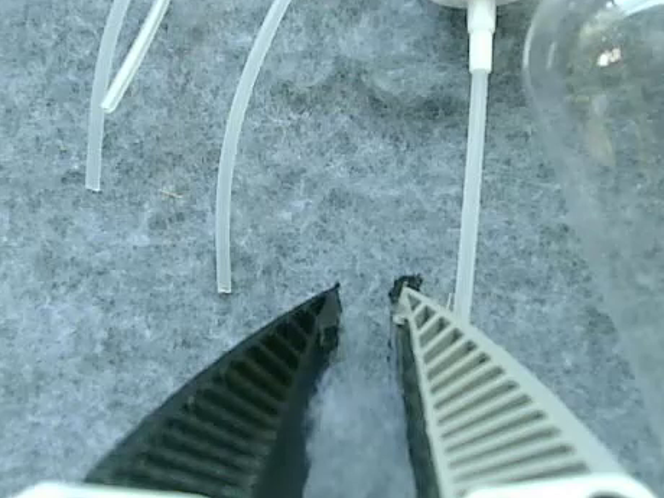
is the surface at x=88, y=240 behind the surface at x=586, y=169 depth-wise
yep

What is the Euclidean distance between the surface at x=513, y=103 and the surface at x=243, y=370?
about 0.074 m

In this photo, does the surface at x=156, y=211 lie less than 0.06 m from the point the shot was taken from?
nope

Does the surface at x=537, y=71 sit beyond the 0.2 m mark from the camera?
nope

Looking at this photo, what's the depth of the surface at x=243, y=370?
about 0.106 m

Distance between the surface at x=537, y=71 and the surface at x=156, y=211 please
about 0.088 m

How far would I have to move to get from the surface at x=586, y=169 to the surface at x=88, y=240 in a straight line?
about 0.112 m

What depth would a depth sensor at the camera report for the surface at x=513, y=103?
about 0.129 m

